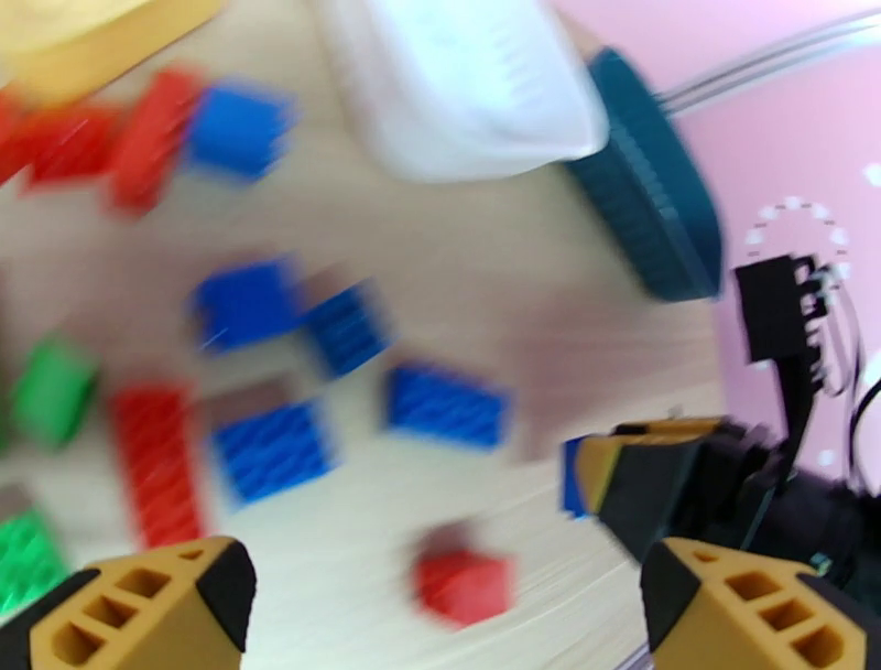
How much should the hand move in the plane normal to the approach direction to point right at the green brick at [56, 368]? I need it in meters.
Answer: left by 0.135, then up by 0.025
The gripper needs to line up with the red lego at [148, 414]; what side-to-side move does that take? I need it in meters.
Answer: left by 0.110
how far till the fingertips are even with the red lego at [148, 414]
I need it in meters. Just the number.
Answer: 0.056
